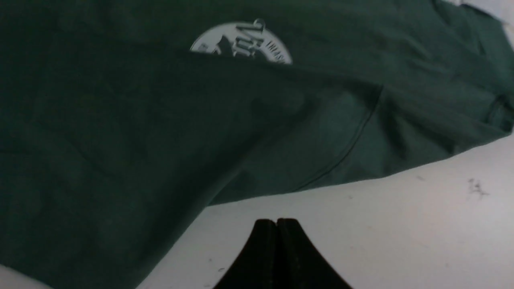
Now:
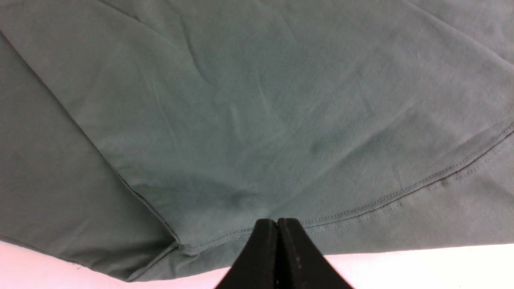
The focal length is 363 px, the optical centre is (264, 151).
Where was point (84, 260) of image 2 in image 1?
out of view
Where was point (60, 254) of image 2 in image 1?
out of view
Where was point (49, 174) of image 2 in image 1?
out of view
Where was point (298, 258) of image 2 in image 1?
on the gripper
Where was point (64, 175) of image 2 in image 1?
out of view
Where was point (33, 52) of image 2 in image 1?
out of view
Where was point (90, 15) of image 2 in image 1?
out of view
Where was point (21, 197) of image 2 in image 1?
out of view
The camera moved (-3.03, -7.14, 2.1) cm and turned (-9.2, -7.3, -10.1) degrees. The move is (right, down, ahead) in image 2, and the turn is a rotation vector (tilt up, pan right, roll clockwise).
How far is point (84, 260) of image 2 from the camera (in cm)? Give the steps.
Same point in image 1: out of view, so can't triangulate
Estimated depth ≈ 22.9 cm
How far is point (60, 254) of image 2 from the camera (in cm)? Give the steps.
Same point in image 1: out of view, so can't triangulate
Estimated depth ≈ 23.2 cm
